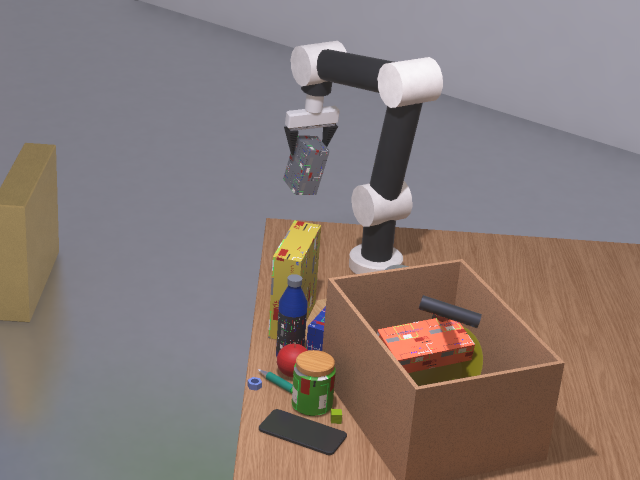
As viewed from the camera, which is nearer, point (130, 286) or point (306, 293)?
point (306, 293)

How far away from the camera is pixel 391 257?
305.8 cm

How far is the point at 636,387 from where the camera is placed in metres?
2.707

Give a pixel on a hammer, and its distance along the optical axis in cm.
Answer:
[449,312], 232.0 cm

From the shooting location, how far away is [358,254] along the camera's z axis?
3.062m

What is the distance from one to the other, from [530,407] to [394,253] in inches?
30.57

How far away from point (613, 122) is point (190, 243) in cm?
205.5

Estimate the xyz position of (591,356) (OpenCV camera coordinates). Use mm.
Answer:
(583, 250, 2801)

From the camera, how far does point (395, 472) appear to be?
238.2 centimetres

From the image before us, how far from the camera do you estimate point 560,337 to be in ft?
9.388

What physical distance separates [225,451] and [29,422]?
1.831 ft

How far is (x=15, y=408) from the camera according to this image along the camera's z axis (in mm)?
3690

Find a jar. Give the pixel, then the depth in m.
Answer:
(313, 383), 2.498 m

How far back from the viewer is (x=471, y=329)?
2.668 meters

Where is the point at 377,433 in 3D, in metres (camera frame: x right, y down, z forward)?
(0.108, 0.362, 2.438)

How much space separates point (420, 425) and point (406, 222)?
2.614 m

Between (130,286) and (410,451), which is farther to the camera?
(130,286)

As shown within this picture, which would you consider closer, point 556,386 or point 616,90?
point 556,386

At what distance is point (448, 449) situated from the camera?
2.352 metres
